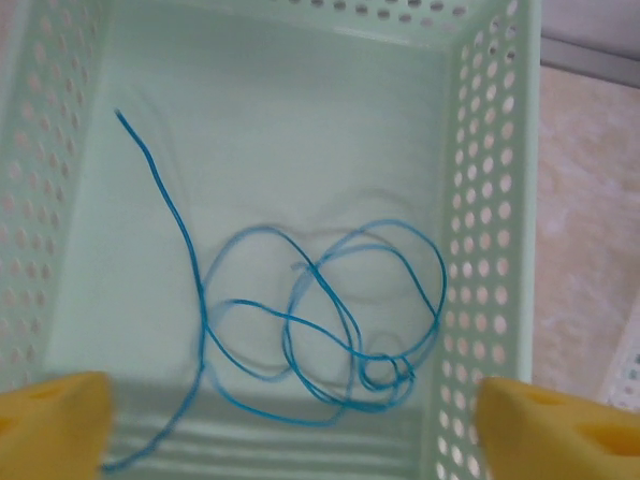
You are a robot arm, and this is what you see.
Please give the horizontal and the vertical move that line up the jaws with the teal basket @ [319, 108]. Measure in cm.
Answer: 1.8 cm to the right, 2.8 cm up
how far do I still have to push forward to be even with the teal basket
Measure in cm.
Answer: 22.3 cm
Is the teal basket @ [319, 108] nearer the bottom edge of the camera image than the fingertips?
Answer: no
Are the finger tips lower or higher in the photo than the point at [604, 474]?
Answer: higher
